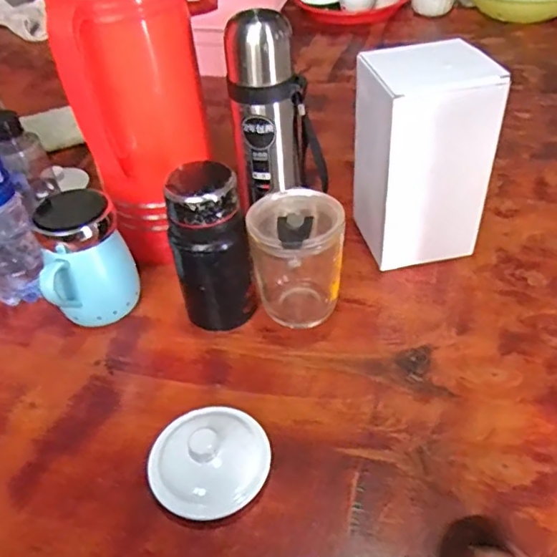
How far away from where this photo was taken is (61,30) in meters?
0.459

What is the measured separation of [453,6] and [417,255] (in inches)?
35.12

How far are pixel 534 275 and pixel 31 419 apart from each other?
0.515 metres

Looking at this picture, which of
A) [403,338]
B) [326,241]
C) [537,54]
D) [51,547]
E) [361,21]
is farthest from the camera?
[361,21]

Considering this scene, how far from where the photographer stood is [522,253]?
2.054 feet

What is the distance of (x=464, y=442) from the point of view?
0.457m

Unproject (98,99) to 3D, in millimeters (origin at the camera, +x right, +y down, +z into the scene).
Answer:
(-165, -164, 519)

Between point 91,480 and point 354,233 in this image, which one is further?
point 354,233

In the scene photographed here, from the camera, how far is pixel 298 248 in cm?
48.5

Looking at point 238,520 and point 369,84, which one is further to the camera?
point 369,84

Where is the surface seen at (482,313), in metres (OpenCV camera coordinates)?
(0.201, 0.035, 0.560)

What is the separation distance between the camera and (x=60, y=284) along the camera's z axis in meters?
0.524

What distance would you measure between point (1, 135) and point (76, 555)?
402 millimetres

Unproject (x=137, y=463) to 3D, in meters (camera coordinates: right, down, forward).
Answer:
(-0.114, 0.150, 0.462)

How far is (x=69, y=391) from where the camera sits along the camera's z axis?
529 millimetres

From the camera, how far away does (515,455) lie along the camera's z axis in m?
0.445

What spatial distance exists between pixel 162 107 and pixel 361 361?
31.7cm

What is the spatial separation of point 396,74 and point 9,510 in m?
0.491

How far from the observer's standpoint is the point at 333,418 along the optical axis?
483 mm

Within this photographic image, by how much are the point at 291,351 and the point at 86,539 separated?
0.234 meters

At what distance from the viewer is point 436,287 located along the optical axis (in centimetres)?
59.3

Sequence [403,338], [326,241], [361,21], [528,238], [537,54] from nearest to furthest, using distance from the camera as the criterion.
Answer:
1. [326,241]
2. [403,338]
3. [528,238]
4. [537,54]
5. [361,21]

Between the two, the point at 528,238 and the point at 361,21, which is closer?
the point at 528,238
